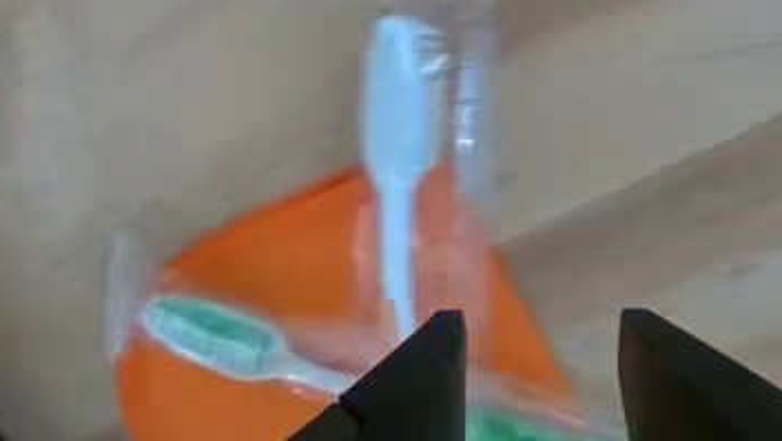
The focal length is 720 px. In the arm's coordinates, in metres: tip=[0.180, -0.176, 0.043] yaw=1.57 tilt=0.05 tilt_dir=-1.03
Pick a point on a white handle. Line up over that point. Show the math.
White handle: at (402, 169)
Going straight down, the gripper lands at: (528, 211)
Gap right in the picture ≈ -0.027 m
Gap up in the picture ≈ 0.010 m
Picture right, in the arm's axes = (cos(yaw), sin(yaw)) = (cos(1.57), sin(1.57)) = (0.001, 1.000)
Picture up, in the arm's axes = (-sin(yaw), cos(yaw)) = (-1.000, 0.001)
Move = gap right · picture right + gap up · picture up = -0.027 · (0.001, 1.000) + 0.010 · (-1.000, 0.001) = (-0.010, -0.027) m
Goal = tip + move = (0.180, -0.176) + (-0.010, -0.027) = (0.170, -0.203) m
Length of the move = √((-0.010)² + (-0.027)²) = 0.029 m
Lined up before the move (within 0.02 m)? 0.029 ≥ 0.02, so no
